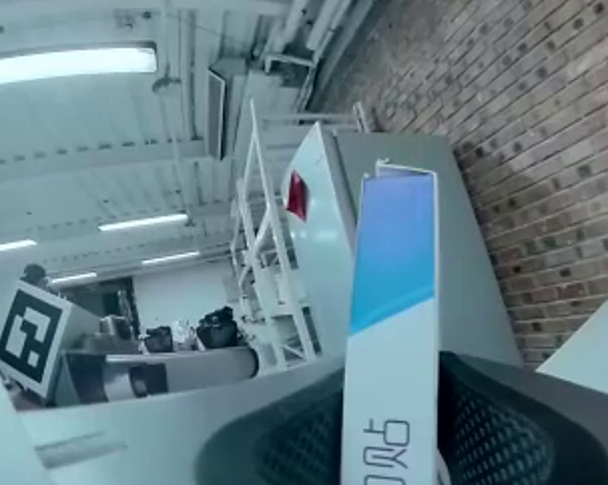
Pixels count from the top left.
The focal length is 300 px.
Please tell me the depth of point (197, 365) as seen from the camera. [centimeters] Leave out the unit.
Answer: 21.3
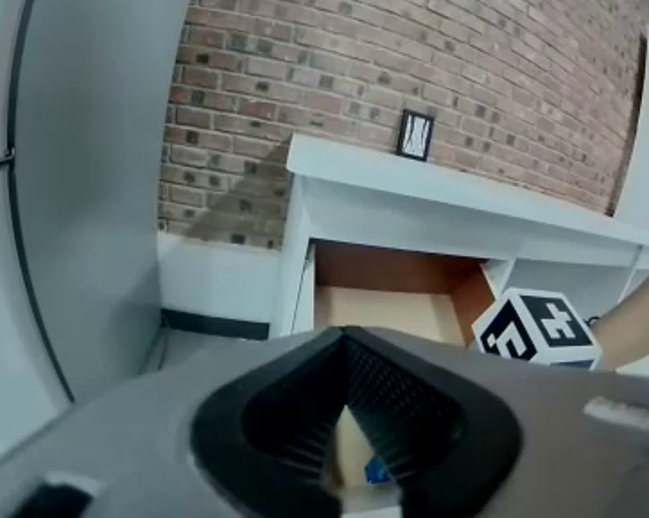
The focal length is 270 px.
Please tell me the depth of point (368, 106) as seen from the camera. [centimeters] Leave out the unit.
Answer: 71.2
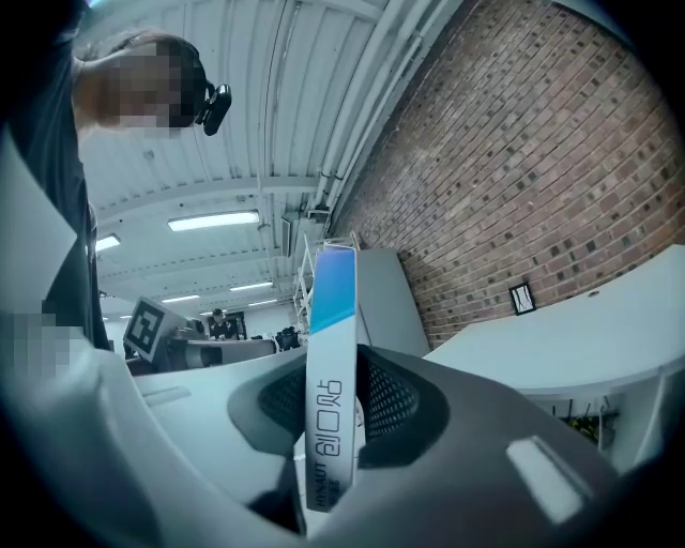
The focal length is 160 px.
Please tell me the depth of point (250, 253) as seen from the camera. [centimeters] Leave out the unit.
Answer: 314.8
